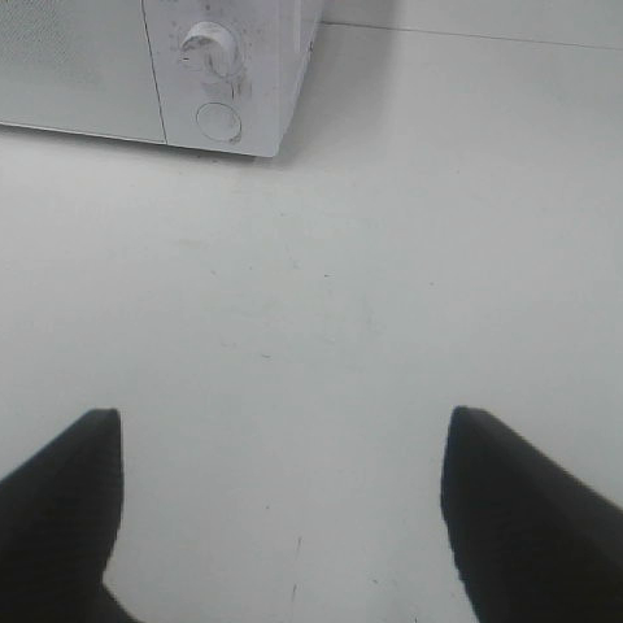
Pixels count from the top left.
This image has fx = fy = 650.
[request] Tell me the horizontal and vertical moves to align the end effector with the microwave at <200, 74>.
[reply] 49 mm to the left; 49 mm up
[request] Tell me the horizontal and vertical moves to align the end effector with the timer knob at <209, 48>.
[reply] 41 mm to the left; 65 mm up
[request] Tell me the horizontal and vertical moves to align the end effector with the round button at <218, 120>.
[reply] 41 mm to the left; 14 mm up
